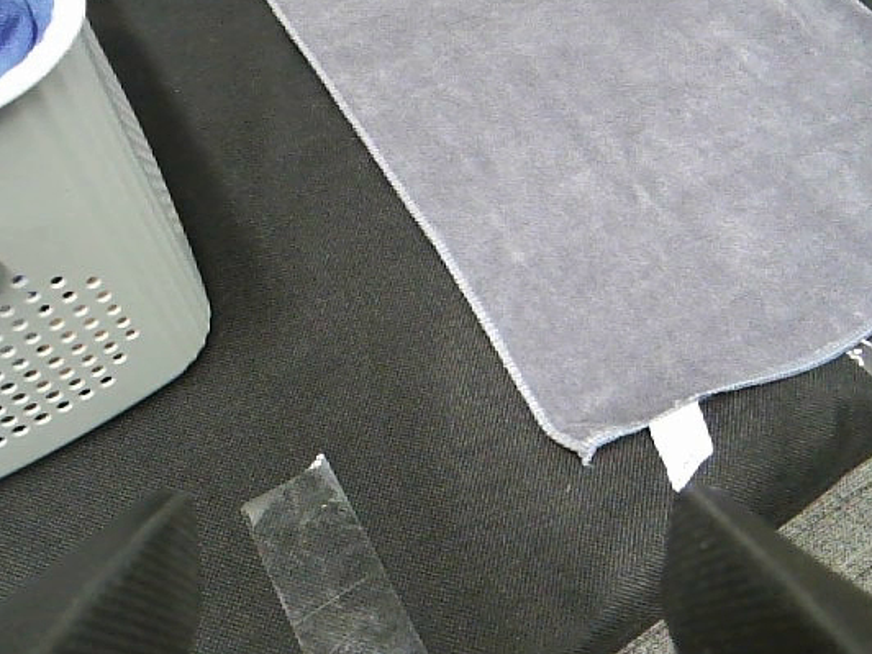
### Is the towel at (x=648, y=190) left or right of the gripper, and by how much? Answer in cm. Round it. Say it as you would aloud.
Right by twelve centimetres

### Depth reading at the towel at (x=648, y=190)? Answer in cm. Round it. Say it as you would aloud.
Forty-four centimetres

